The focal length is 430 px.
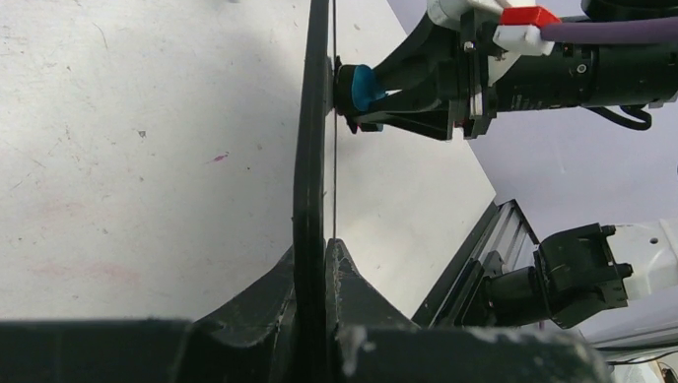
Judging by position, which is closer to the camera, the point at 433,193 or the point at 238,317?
the point at 238,317

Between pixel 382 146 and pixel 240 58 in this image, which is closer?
pixel 240 58

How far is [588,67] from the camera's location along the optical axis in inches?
9.78

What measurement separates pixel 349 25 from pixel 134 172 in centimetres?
40.4

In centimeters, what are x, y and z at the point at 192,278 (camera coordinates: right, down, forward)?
(-8.4, 5.0, 24.3)

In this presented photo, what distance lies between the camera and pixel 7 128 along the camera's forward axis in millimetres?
204

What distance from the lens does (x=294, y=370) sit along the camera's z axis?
0.265 feet

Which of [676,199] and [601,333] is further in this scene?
[601,333]

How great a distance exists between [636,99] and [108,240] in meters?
0.310

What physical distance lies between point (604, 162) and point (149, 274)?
2.266 ft

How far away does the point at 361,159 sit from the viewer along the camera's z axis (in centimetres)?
44.3

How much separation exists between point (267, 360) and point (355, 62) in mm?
512

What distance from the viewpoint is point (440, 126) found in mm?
314

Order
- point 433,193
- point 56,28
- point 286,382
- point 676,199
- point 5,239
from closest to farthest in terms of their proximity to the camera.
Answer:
1. point 286,382
2. point 5,239
3. point 56,28
4. point 433,193
5. point 676,199

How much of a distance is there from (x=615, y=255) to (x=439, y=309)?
178mm

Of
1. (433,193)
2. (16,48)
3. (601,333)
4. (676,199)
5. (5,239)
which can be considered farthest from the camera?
(601,333)

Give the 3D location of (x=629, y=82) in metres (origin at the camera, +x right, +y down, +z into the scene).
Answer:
(0.169, -0.064, 0.247)

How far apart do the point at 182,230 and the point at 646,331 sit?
2.564 ft

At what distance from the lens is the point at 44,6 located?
24.6 cm

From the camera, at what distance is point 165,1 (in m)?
0.322

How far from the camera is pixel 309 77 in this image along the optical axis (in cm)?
10.3

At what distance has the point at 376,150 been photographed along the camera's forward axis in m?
0.476

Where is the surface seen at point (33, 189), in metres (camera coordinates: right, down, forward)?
(-0.146, -0.001, 0.201)
